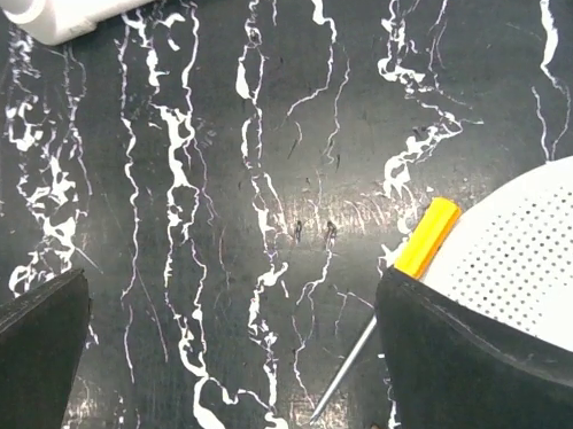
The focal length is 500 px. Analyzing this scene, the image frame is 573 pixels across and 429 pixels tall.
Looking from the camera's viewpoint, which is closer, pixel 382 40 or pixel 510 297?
pixel 510 297

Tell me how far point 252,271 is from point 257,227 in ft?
0.098

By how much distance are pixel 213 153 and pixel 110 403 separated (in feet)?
0.632

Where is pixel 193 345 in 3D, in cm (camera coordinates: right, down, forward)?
(-6.5, 9.0, 33.8)

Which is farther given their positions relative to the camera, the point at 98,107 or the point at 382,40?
the point at 98,107

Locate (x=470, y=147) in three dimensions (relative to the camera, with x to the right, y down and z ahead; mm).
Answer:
(114, -42, 325)

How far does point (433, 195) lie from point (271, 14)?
17.1 cm

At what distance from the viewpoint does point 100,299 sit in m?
0.353

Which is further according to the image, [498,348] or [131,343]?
[131,343]

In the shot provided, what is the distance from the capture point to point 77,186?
36.7cm

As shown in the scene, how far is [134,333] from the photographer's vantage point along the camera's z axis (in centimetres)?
34.6

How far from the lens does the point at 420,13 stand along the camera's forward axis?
34.1 cm

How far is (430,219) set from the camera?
0.309 metres

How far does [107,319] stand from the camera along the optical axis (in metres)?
0.350

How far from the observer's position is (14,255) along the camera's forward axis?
36.9 cm

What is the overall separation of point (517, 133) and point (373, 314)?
0.470 ft

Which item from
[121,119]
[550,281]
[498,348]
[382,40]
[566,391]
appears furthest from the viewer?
[121,119]

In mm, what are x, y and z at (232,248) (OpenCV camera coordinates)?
(-38, 23, 342)

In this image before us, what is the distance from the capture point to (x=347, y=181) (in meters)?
0.335

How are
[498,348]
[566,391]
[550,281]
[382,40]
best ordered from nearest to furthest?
1. [566,391]
2. [498,348]
3. [550,281]
4. [382,40]

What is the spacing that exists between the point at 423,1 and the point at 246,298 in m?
0.232

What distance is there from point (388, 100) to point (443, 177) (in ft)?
0.203

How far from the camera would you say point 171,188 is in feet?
1.162
